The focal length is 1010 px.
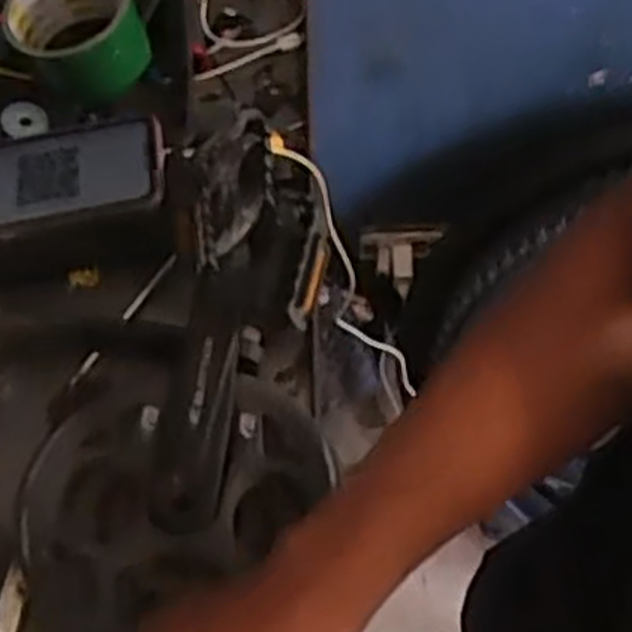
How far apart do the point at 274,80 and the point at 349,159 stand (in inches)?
15.10

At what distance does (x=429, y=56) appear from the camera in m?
1.081

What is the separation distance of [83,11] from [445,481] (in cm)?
47.5

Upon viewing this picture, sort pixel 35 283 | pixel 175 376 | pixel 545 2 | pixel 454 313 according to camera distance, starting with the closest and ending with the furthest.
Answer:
pixel 175 376, pixel 35 283, pixel 545 2, pixel 454 313

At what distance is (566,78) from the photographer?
111.3cm

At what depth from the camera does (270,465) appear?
1.899 ft

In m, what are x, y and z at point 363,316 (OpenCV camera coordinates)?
(0.066, 0.001, 1.408)

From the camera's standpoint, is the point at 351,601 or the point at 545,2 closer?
the point at 351,601

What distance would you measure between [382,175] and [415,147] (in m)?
0.058

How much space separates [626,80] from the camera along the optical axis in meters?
1.115

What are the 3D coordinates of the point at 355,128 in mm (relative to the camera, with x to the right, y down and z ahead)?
(45, -212, 1137)

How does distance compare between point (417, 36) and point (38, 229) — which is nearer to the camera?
point (38, 229)

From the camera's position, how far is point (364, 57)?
1.072 metres

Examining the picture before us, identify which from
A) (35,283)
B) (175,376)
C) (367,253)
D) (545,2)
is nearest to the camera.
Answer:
(175,376)

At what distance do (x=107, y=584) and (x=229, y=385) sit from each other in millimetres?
132

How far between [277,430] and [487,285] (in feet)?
1.956

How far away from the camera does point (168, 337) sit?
0.627 m

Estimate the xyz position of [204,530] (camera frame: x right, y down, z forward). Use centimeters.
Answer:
(-6.2, 11.9, 56.0)

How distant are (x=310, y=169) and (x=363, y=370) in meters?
0.612

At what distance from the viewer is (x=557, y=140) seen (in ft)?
3.890

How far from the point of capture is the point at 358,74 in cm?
108.8

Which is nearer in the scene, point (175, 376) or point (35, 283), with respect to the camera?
point (175, 376)

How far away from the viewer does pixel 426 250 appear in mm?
1350
